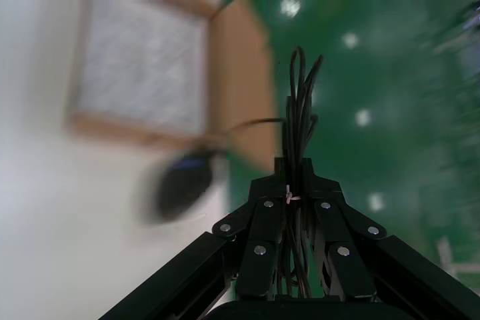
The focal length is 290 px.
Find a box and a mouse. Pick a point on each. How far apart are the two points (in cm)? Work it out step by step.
Box: at (165, 89), depth ≈ 41.4 cm
Mouse: at (185, 181), depth ≈ 40.3 cm
Gap across the image ≈ 13.5 cm
Depth gap = 41.4 - 40.3 = 1.1 cm
Straight-line distance = sqrt(gap across the image^2 + depth gap^2) = sqrt(13.5^2 + 1.1^2) = 13.5 cm
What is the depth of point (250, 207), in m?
0.114
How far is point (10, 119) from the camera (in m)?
0.308
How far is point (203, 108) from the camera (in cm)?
44.2
